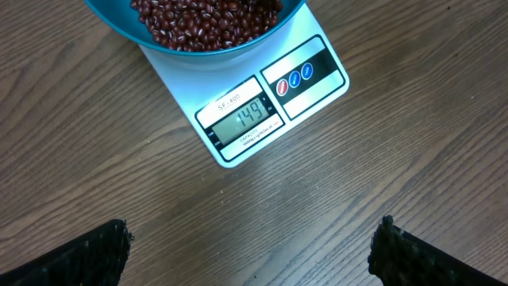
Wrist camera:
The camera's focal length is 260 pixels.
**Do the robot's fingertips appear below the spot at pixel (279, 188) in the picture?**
Yes.

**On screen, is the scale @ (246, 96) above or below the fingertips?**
The scale @ (246, 96) appears above the fingertips in the picture.

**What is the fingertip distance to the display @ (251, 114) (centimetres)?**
Close to 16.4cm.

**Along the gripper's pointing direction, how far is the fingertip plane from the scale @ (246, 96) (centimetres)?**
Approx. 16.7cm.

